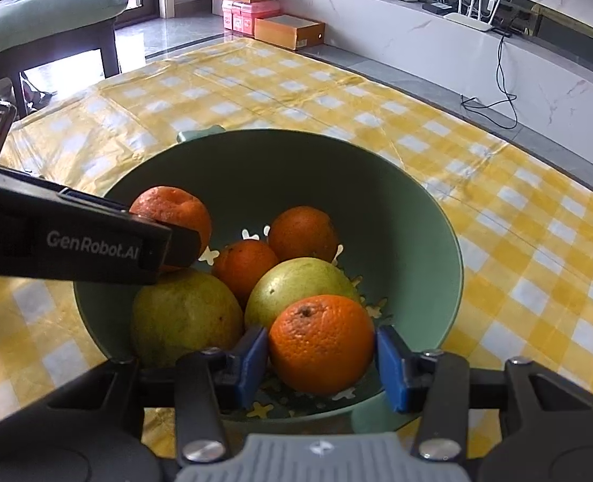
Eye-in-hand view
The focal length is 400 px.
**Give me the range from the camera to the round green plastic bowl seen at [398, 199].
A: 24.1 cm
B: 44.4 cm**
A: 24.1 cm

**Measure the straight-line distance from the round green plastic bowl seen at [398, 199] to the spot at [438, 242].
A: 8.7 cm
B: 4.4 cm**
B: 4.4 cm

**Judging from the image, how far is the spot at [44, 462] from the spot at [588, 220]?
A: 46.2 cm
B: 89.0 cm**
A: 46.2 cm

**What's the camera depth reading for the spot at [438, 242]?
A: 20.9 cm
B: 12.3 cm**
A: 20.9 cm

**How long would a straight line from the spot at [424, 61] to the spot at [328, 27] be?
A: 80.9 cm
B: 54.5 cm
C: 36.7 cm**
B: 54.5 cm

